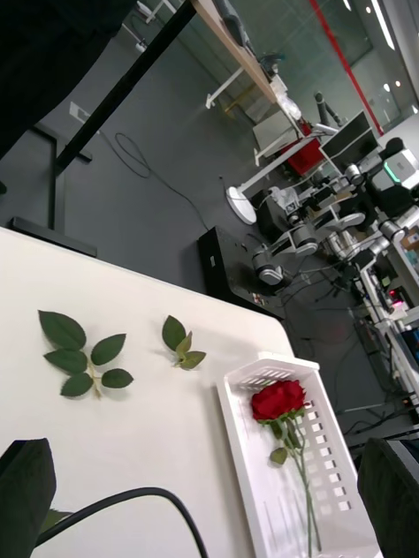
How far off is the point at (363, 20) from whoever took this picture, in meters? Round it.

5.0 meters

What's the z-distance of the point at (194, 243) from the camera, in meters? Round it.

2.6 meters

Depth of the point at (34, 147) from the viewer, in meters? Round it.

1.8 meters

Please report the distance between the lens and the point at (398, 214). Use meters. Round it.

2.0 meters

